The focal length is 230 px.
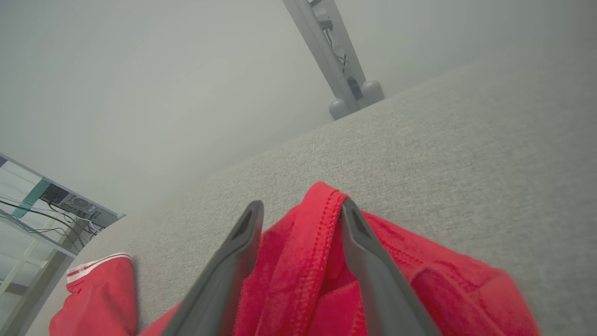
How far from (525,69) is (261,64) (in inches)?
16.57

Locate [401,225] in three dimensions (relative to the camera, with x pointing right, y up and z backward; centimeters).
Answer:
(5.6, -2.1, -12.5)

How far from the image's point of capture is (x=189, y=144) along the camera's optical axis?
0.629m

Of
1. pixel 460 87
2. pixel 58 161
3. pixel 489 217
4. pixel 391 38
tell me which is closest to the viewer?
pixel 489 217

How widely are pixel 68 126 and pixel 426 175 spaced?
855 mm

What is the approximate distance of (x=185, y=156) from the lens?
2.175 feet

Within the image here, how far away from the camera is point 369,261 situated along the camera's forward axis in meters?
0.075

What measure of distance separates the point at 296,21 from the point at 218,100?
236 mm

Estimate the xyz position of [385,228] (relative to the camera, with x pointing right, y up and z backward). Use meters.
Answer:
(0.047, -0.022, -0.124)

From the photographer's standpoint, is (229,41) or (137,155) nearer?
(229,41)

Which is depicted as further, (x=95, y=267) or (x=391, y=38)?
(x=391, y=38)

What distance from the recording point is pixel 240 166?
11.73 inches

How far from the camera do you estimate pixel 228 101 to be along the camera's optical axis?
0.526 metres

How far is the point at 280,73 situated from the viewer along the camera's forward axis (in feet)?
1.545

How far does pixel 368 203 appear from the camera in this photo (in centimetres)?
14.6

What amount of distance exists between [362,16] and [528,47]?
12.11 inches

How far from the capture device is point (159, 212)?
13.89 inches

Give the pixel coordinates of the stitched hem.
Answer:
(322, 224)
